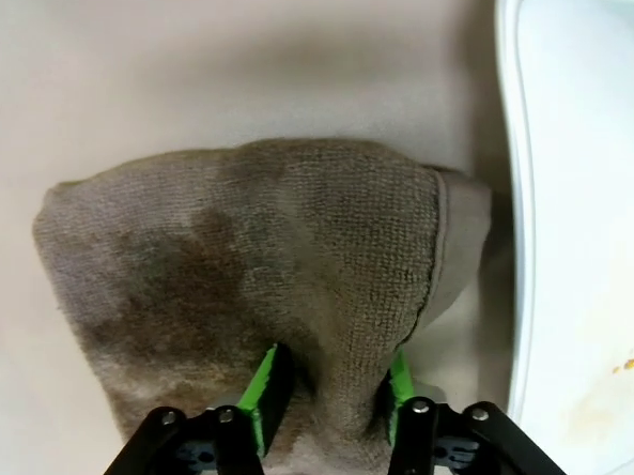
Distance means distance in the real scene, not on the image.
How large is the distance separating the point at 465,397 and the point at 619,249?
9.2cm

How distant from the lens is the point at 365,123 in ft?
0.395

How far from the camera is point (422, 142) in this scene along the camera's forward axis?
0.121 metres

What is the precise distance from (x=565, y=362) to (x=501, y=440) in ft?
0.303

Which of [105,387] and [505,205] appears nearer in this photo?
[505,205]

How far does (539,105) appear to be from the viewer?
4.43 inches

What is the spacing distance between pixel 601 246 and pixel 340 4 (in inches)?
5.13

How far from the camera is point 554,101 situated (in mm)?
111

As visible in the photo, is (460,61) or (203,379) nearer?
(460,61)

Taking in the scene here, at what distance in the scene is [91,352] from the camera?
148 millimetres

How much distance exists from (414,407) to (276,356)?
4.9 centimetres

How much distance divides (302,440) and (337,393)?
0.132 feet

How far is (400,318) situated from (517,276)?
5.1 cm

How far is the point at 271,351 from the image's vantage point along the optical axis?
0.129m

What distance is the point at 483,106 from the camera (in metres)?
0.115

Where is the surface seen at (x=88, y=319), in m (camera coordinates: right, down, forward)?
(-0.097, 0.034, 0.143)

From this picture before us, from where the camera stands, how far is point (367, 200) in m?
0.110

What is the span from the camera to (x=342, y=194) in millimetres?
112

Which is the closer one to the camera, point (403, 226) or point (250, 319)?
point (403, 226)

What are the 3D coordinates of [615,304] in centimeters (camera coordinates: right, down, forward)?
(12.9, 2.7, 13.2)

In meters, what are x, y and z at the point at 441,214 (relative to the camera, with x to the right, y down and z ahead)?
(0.036, -0.007, 0.108)
